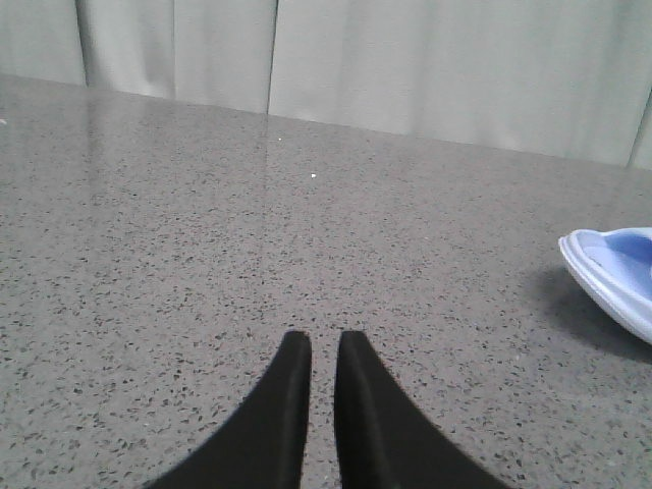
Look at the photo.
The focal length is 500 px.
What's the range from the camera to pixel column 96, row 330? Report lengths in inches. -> The depth is 9.2 inches.
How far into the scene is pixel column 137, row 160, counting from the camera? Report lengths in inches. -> About 17.1 inches from the camera.
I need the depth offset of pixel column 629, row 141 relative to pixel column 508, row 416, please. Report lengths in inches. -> Approximately 14.8 inches.
